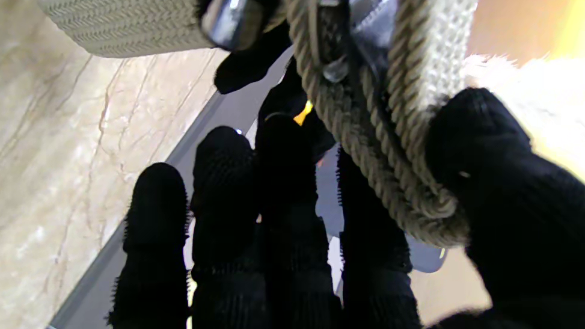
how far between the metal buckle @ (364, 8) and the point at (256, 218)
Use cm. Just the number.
6.4
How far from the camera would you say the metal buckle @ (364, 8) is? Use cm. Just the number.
8.2
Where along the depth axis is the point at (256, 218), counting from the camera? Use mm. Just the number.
98
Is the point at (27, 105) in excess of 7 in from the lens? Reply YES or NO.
YES
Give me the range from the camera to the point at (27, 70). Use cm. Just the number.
22.4
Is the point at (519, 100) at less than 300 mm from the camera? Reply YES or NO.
NO
